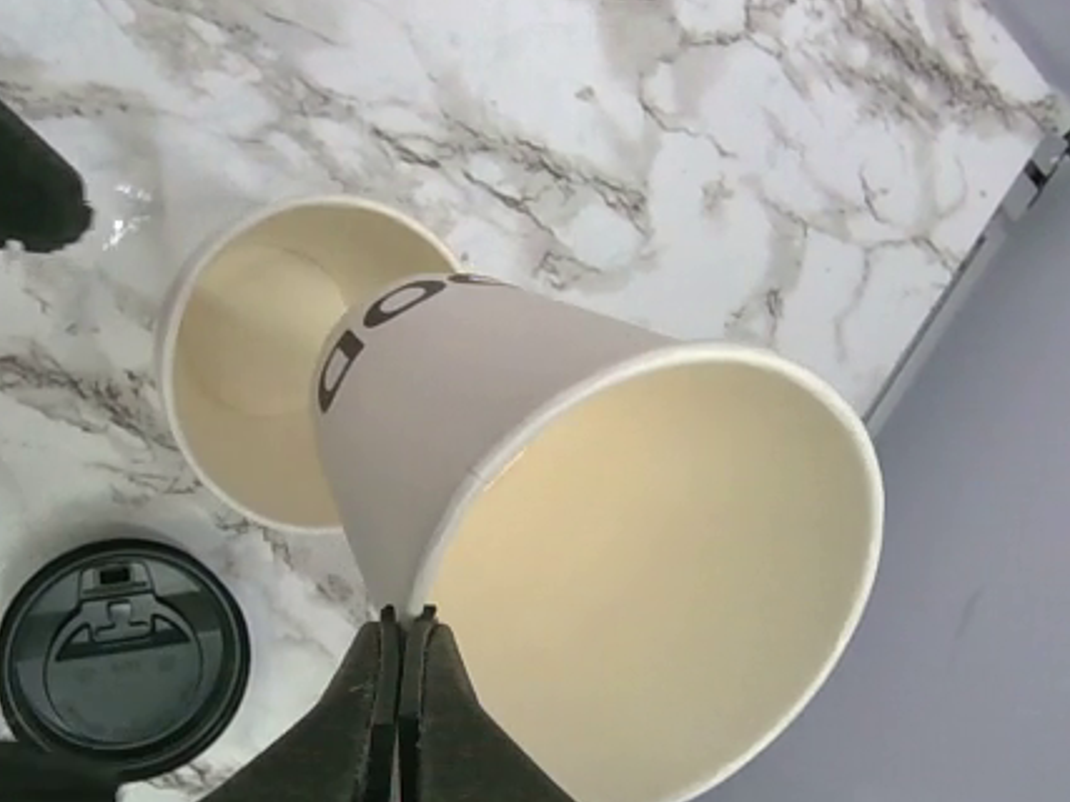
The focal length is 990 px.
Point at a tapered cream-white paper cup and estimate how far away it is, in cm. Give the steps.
Pixel: (635, 515)
Edges: (392, 288), (808, 698)
Apparent span = √((808 - 392)² + (698 - 288)²) = 584 px
Physical span ≈ 11.4 cm
Depth = focal length × physical span / apparent span = 990 × 11.4 / 584 = 19.3 cm
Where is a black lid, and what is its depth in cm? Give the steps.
Pixel: (124, 645)
Edges: (9, 609), (238, 698)
Apparent span = √((238 - 9)² + (698 - 609)²) = 246 px
Physical span ≈ 9.2 cm
Depth = focal length × physical span / apparent span = 990 × 9.2 / 246 = 37.0 cm
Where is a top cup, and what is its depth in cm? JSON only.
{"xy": [256, 302], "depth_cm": 31.8}
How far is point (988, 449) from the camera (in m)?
0.501
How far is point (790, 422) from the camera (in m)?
0.167
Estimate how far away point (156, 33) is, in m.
0.347
